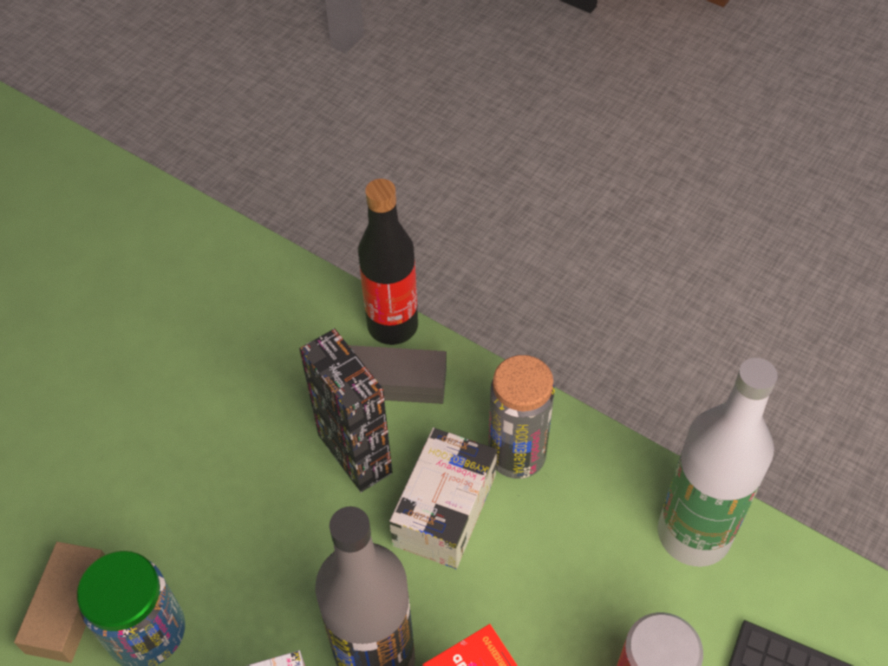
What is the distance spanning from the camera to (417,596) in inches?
43.65

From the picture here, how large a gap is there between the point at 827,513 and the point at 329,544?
3.873 ft

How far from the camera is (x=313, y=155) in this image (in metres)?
2.520

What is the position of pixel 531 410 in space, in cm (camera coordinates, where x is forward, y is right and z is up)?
(106.9, 8.4, -7.4)

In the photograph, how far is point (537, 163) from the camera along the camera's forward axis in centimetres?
249.6

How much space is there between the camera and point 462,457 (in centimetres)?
112.8

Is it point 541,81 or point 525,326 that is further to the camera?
point 541,81

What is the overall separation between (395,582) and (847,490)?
1365 millimetres

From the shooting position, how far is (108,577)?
100.4 centimetres

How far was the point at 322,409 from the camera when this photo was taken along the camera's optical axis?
1127 mm

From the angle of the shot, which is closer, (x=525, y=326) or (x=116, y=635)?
(x=116, y=635)

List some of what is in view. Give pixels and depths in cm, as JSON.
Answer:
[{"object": "box", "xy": [57, 605], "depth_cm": 107.3}, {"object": "bottle", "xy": [720, 471], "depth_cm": 96.7}]

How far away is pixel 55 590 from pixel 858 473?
1.489 meters

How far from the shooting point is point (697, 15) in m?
2.774

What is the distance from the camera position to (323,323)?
1.301m

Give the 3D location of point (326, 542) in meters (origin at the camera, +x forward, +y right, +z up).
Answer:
(1.143, -0.121, -0.215)

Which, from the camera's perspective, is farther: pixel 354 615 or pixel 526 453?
pixel 526 453

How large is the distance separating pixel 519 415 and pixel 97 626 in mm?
428
